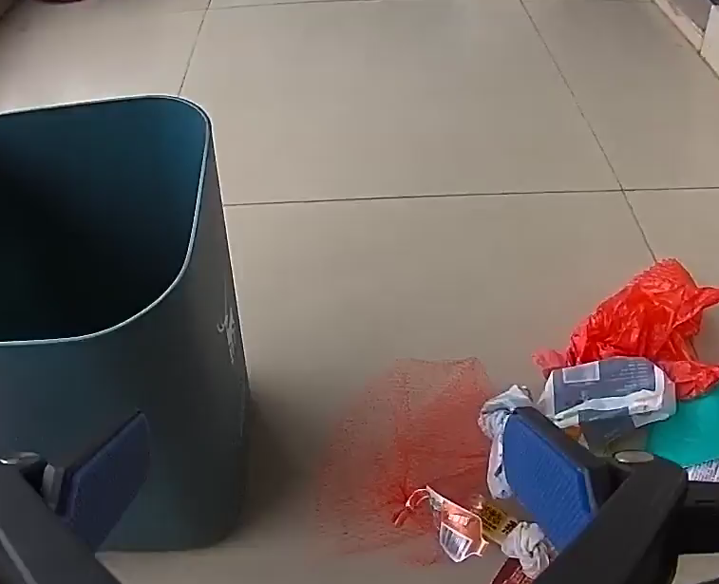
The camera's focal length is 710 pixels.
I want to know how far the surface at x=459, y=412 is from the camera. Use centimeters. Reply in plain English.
Its depth is about 60.5 centimetres.
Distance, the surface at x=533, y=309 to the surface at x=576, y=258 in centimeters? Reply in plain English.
~9.5 centimetres
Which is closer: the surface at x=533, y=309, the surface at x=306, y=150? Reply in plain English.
It's the surface at x=533, y=309.
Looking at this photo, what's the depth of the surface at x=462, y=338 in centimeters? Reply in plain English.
It's about 68.5 centimetres away.
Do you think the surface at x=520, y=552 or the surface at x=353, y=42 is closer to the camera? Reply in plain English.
The surface at x=520, y=552, it seems.
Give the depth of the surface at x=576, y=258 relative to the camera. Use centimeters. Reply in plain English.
It's roughly 75.7 centimetres from the lens.
